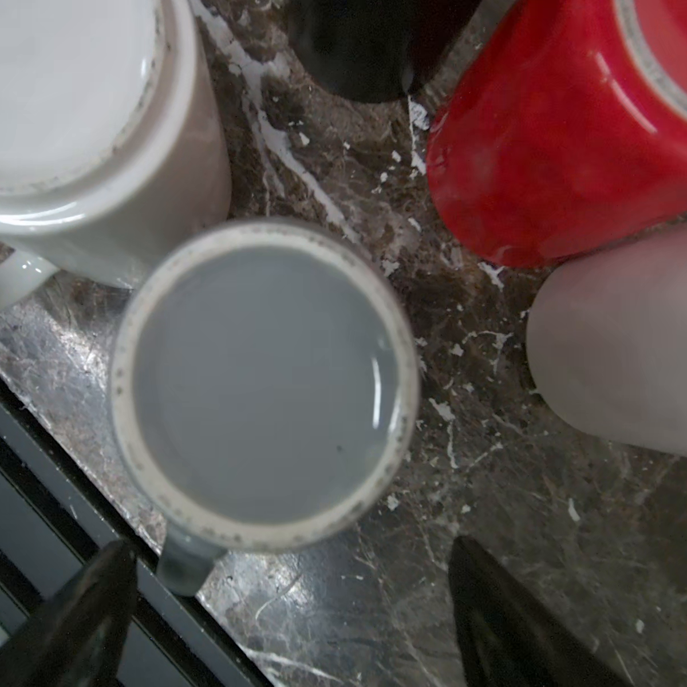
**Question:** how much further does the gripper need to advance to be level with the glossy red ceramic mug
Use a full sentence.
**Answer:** To be level with the glossy red ceramic mug, the gripper must still advance 4.3 cm.

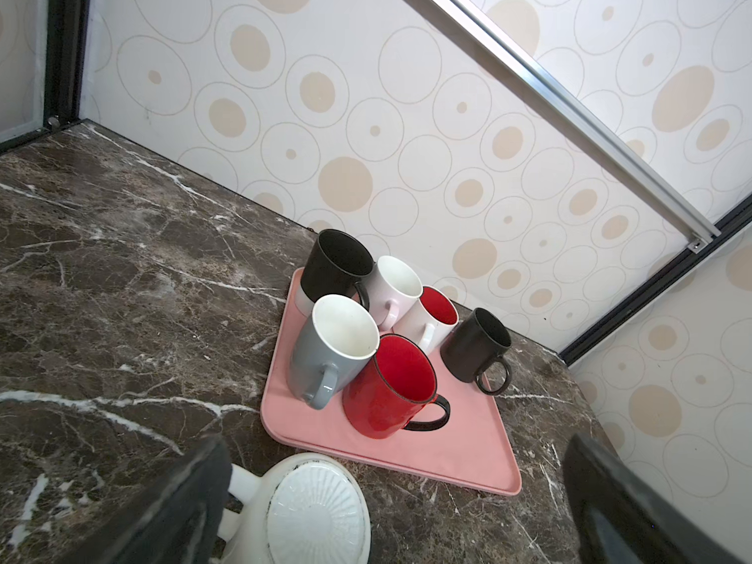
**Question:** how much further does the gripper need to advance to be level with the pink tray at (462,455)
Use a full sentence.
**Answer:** To be level with the pink tray, the gripper must still advance 23.8 cm.

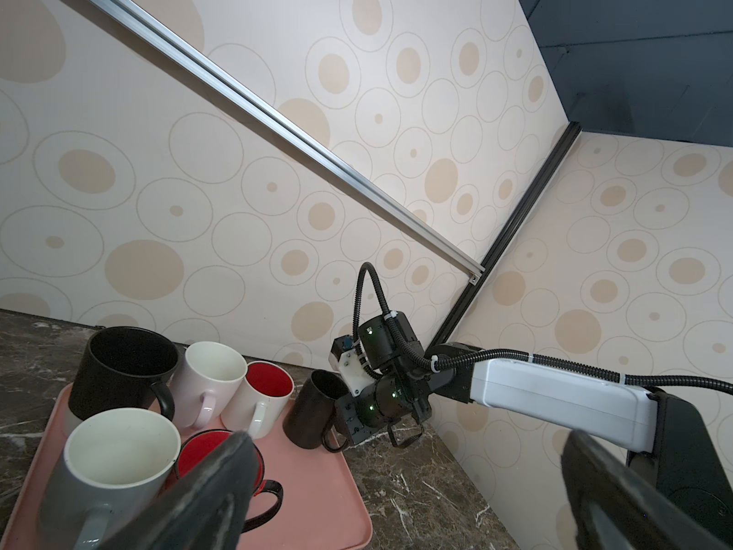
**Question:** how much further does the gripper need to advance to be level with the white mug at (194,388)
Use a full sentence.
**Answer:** To be level with the white mug at (194,388), the gripper must still advance 22.5 cm.

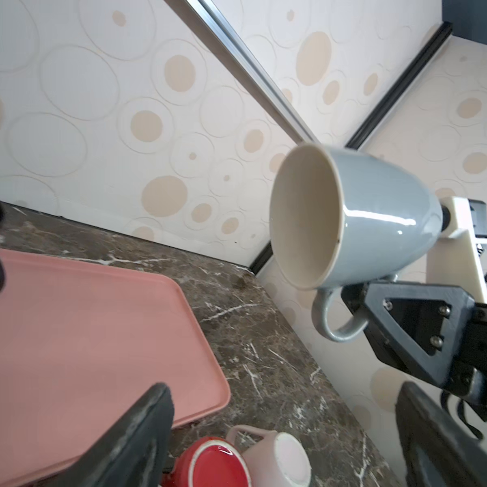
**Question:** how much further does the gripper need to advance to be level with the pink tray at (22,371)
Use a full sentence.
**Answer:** To be level with the pink tray, the gripper must still advance 13.0 cm.

